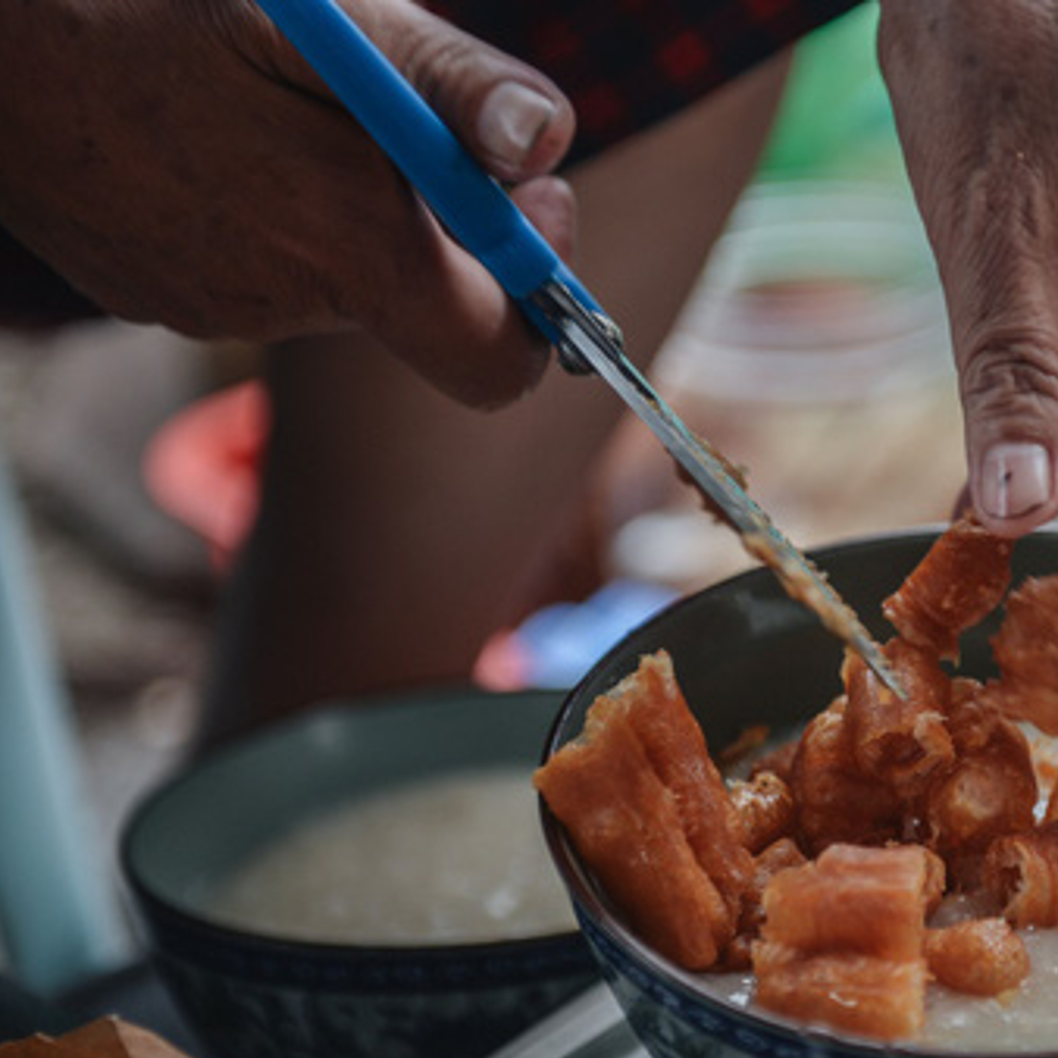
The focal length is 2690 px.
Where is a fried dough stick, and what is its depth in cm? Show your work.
Position in the image: (652, 815)
Edge pixels: (611, 690), (705, 965)
Apparent size = √((705 − 611)² + (965 − 690)²) = 291 px
Actual size ≈ 5.1 cm
Depth = focal length × actual size ÷ apparent size = 2690 × 5.1 ÷ 291 = 47.1 cm
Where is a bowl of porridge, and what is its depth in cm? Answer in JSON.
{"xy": [971, 924], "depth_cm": 46.8}
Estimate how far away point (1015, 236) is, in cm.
51.6
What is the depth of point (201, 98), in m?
0.563
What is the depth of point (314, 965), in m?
0.581
